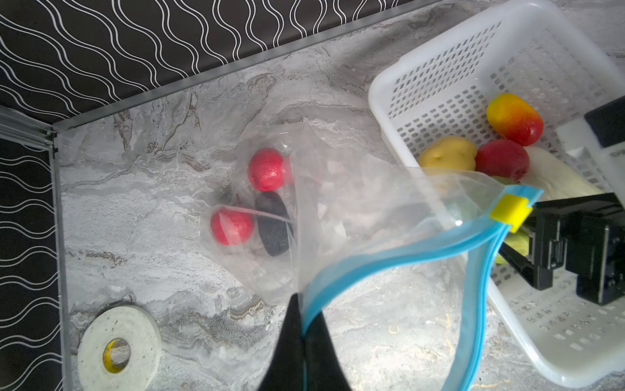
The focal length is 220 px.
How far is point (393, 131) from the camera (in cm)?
25.4
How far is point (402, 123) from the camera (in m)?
0.357
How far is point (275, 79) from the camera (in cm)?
39.5
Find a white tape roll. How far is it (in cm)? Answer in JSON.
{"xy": [127, 322], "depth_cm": 32.1}
